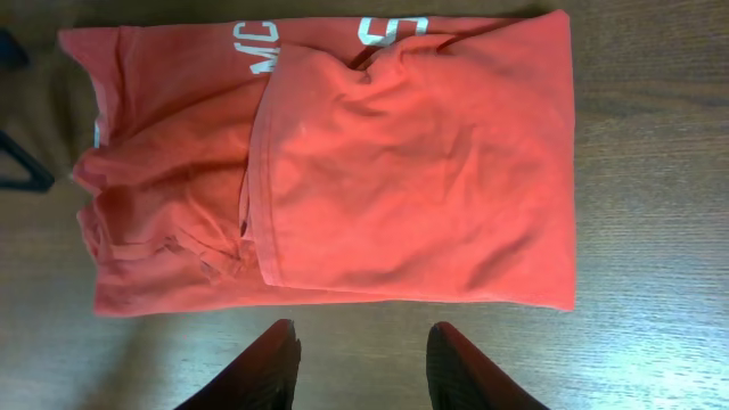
Q: For this image, determine the depth of the surface at (727, 219).
1: 0.238 meters
2: 0.131 meters
3: 0.430 meters
A: 1: 0.238 meters
Q: Depth reading at the surface at (450, 216)?
1: 0.167 meters
2: 0.260 meters
3: 0.405 meters
4: 0.107 meters
A: 2: 0.260 meters
Q: Taking 0.1 meters as the threshold, is the surface at (532, 284) beyond it from the camera?
1: Yes
2: No
A: 1: Yes
Q: Can you tell how far the surface at (464, 185) is from the camera?
1: 0.473 meters
2: 0.259 meters
A: 2: 0.259 meters
